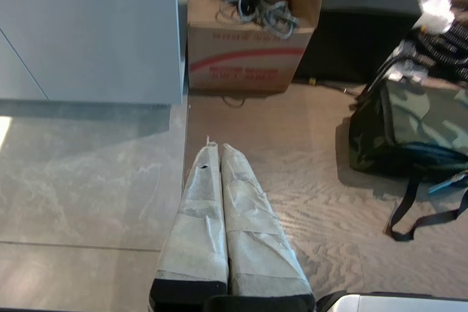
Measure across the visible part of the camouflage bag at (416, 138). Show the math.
True span ≈ 35.5 cm
Edges: (416, 84), (416, 228)
Span in pixels = 228 − 84 = 144 px
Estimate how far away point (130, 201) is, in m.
0.76
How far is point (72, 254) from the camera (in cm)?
70.6
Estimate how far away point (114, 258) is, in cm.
70.1
